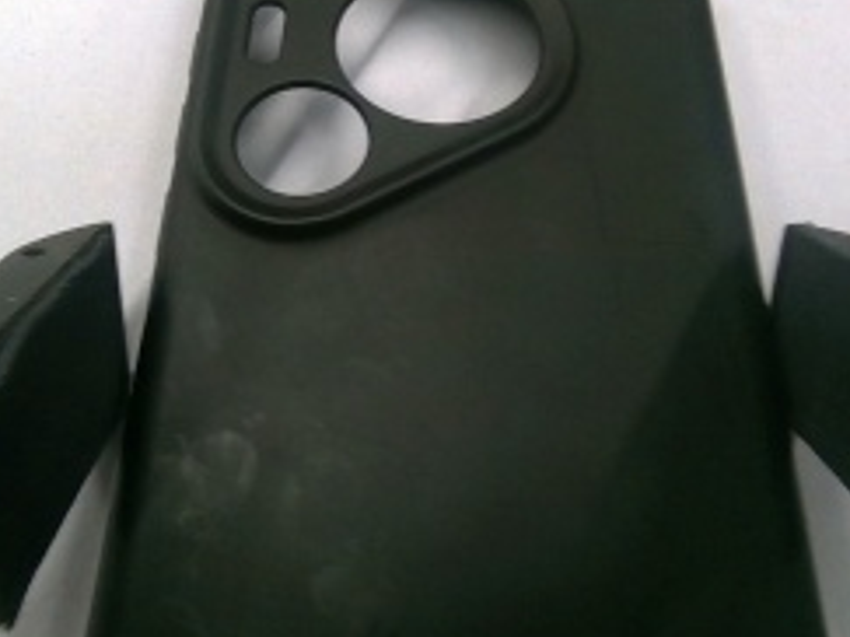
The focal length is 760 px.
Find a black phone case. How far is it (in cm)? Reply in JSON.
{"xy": [459, 481], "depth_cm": 8.2}
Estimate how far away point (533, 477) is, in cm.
8.3
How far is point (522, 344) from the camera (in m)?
0.089
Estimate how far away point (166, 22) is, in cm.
12.4
